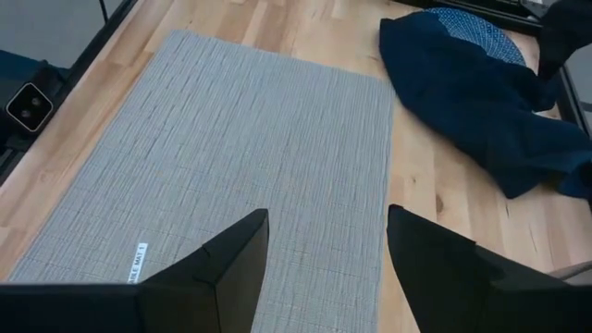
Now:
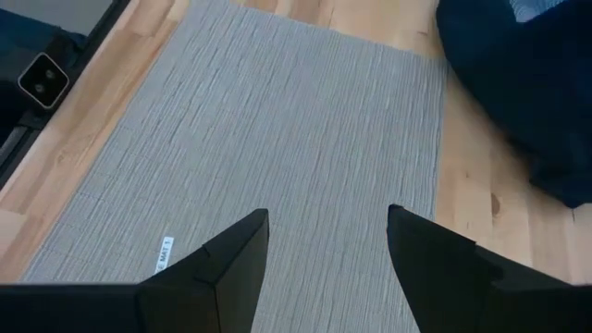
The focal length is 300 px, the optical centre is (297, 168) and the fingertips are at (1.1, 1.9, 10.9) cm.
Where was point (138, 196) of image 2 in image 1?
[115, 208]
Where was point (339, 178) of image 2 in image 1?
[299, 186]
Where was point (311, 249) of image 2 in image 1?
[273, 249]
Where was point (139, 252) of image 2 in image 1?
[115, 258]
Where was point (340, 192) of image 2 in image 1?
[300, 199]
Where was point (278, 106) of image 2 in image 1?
[245, 125]
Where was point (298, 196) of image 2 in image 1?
[262, 203]
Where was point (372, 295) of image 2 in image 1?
[329, 287]
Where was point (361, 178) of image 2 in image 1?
[318, 185]
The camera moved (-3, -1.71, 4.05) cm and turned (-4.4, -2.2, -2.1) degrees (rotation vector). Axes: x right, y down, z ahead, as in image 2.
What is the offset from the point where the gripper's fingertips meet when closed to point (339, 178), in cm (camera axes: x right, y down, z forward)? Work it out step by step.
Same point in image 1: (299, 186)
Lens distortion: small
With the camera's turn undone = (299, 186) rotated by (4.4, 2.2, 2.1) degrees = (310, 163)
Parallax in x = 310 - 339 = -29 px
Pixels from centre = 310 - 297 = 13 px
Depth = (focal length * move right - pixels from centre * move ahead) / parallax = (300 * (-3) - 13 * 4.05) / (-29) = (-900 - 52.65) / (-29) = -952.65 / (-29) = 32.9 cm
Right of the camera = (x - centre x) * depth / focal length = (339 - 297) * 32.9 / 300 = 4.6 cm
Down from the camera = (y - centre y) * depth / focal length = (178 - 168) * 32.9 / 300 = 1.1 cm
From the fingertips = (right, down, depth) - fingertips = (4.6, 1.1, 32.9) - (1.1, 1.9, 10.9) = (3.5, -0.8, 22.0) cm
Would closing now pinch that exact spot? no
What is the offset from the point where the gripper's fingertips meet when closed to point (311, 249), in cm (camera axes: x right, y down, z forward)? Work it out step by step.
Same point in image 1: (273, 249)
Lens distortion: small
With the camera's turn undone = (273, 249) rotated by (4.4, 2.2, 2.1) degrees = (282, 224)
Parallax in x = 282 - 311 = -29 px
Pixels from centre = 282 - 297 = -15 px
Depth = (focal length * move right - pixels from centre * move ahead) / parallax = (300 * (-3) - (-15) * 4.05) / (-29) = (-900 - (-60.75)) / (-29) = -839.25 / (-29) = 28.9 cm
Right of the camera = (x - centre x) * depth / focal length = (311 - 297) * 28.9 / 300 = 1.3 cm
Down from the camera = (y - centre y) * depth / focal length = (249 - 168) * 28.9 / 300 = 7.8 cm
From the fingertips = (right, down, depth) - fingertips = (1.3, 7.8, 28.9) - (1.1, 1.9, 10.9) = (0.2, 5.9, 18.0) cm
Would closing now pinch that exact spot? no
